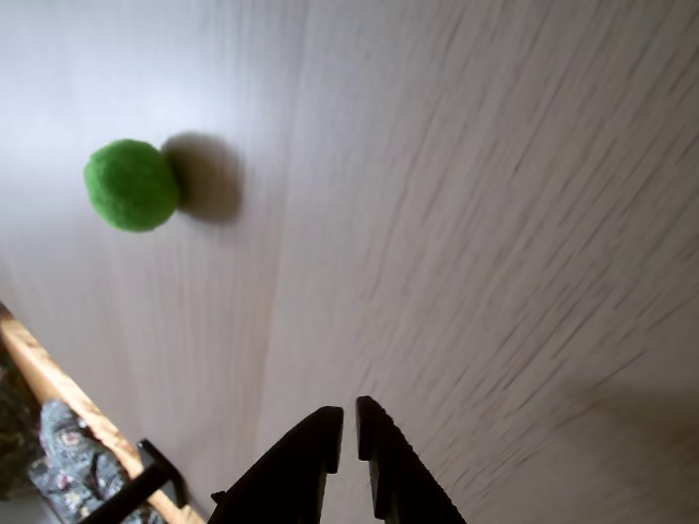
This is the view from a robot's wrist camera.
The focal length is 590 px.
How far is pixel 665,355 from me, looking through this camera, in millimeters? 195
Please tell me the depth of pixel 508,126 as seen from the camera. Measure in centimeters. 20.5
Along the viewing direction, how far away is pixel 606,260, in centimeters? 19.8
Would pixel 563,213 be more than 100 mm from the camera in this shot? Yes.
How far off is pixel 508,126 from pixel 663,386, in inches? 4.2
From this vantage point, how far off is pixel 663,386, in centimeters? 20.0
